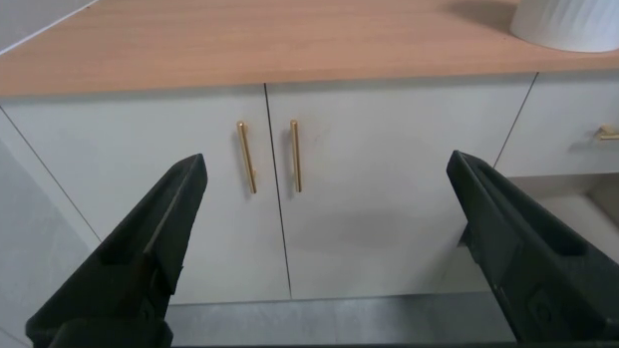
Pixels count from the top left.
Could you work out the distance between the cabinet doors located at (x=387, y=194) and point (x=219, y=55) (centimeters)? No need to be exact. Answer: Around 38 cm.
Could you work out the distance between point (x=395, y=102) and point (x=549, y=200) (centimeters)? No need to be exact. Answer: Around 61 cm.
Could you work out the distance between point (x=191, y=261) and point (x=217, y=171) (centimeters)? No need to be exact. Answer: Around 29 cm.
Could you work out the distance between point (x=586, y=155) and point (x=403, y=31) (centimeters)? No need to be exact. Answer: Around 41 cm.
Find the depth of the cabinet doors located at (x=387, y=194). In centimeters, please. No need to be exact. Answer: Around 63 cm.
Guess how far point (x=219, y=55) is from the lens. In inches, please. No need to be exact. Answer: Around 18 in.
